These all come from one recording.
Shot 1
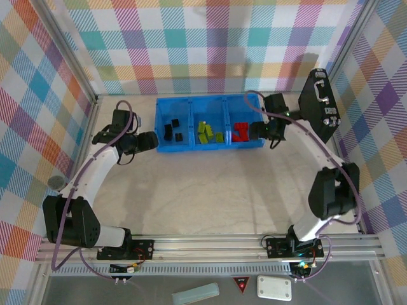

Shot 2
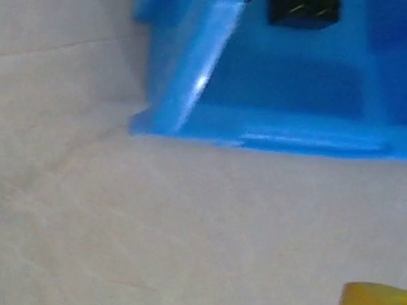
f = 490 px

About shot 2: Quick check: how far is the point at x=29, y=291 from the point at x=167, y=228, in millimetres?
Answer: 72 mm
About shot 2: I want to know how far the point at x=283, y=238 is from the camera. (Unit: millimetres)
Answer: 272 mm
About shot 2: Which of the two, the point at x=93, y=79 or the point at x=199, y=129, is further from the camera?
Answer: the point at x=93, y=79
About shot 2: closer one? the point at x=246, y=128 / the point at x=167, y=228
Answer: the point at x=246, y=128
